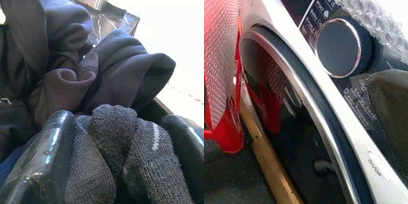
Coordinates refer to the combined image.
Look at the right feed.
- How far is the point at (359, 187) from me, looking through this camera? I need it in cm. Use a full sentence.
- The estimated depth of the point at (359, 187) from the camera is 27.3 centimeters.
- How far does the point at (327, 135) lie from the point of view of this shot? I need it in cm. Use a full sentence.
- From the look of it, the point at (327, 135) is 27.9 centimeters from the camera.
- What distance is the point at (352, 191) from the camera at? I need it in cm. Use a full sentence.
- The point at (352, 191) is at a depth of 27.6 centimeters.
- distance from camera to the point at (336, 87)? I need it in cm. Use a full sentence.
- The camera sees the point at (336, 87) at a depth of 24.8 centimeters.
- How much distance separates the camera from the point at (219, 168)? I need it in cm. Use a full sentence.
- The distance from the camera to the point at (219, 168) is 67.9 centimeters.
